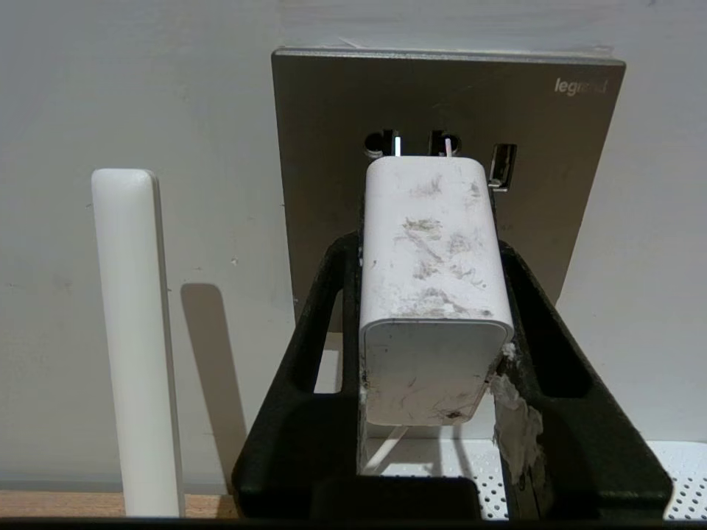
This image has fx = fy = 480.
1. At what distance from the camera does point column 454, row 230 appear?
10.3 cm.
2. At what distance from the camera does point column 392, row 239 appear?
10.2 cm.
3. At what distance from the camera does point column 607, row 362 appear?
17.3 cm.
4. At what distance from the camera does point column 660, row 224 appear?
14.2 cm.
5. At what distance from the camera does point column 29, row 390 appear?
19.1 cm.
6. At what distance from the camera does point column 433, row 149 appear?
12.3 cm.
